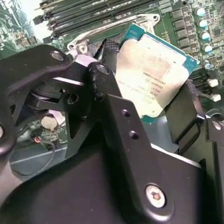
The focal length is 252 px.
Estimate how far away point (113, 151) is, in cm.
7.5
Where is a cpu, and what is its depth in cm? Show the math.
Position in the image: (150, 79)
Edges: (116, 56), (176, 93)
Apparent size = sqrt((176 - 116)^2 + (93 - 56)^2) = 70 px
Real size ≈ 4.3 cm
Distance = focal length * real size / apparent size = 252 * 4.3 / 70 = 15.5 cm
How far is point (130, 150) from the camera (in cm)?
7.4
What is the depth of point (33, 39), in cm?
26.8
